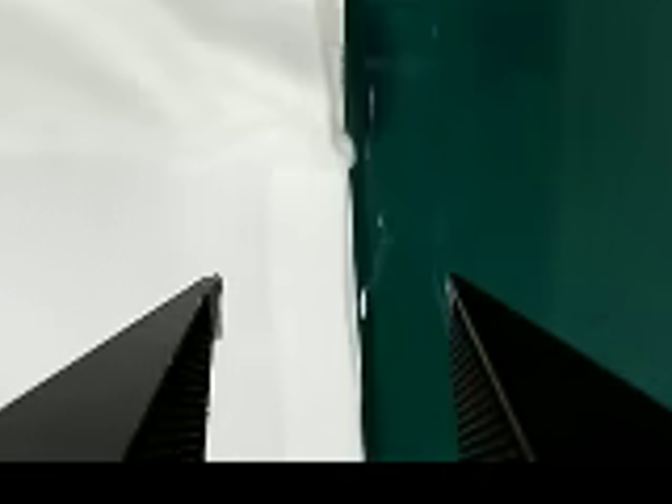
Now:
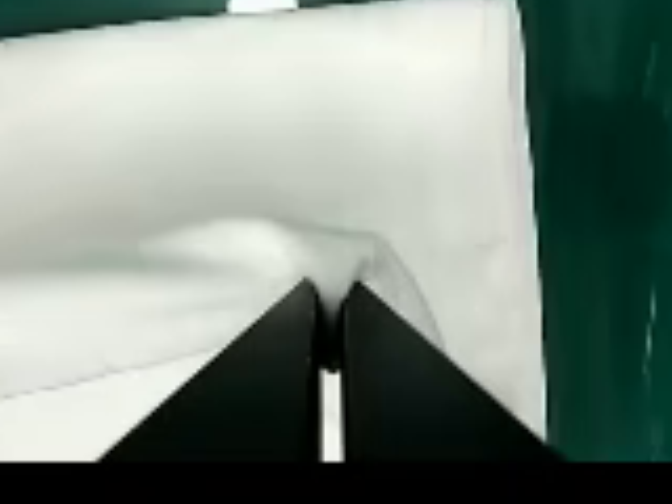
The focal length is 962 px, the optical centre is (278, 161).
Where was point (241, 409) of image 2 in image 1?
on the gripper
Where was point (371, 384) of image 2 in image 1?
on the gripper
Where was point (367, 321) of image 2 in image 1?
on the gripper
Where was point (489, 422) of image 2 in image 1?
on the gripper
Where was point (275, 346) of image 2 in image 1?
on the gripper
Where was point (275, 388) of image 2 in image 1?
on the gripper
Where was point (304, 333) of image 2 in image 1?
on the gripper
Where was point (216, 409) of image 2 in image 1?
on the gripper
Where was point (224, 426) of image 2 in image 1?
on the gripper
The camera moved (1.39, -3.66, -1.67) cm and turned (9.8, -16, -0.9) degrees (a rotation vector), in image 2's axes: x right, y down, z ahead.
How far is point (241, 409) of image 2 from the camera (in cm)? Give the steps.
Same point in image 1: it moves with the camera, so can't triangulate
Depth ~ 11.5 cm
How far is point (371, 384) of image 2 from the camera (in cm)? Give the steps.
Same point in image 1: it moves with the camera, so can't triangulate
Depth ~ 12.6 cm
